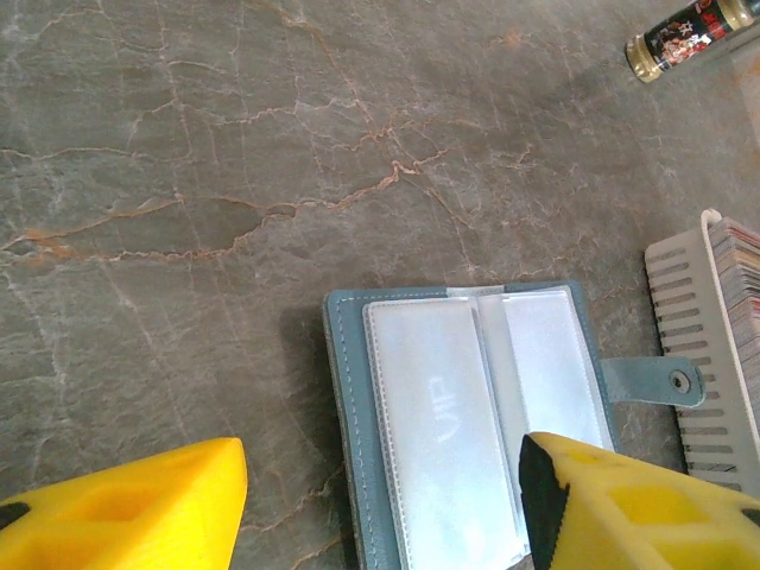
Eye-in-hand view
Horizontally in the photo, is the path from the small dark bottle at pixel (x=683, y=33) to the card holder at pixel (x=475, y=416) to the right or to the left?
left
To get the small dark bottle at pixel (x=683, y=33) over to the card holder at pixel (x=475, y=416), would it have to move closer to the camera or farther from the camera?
closer
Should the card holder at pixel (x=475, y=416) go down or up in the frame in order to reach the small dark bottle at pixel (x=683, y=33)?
up
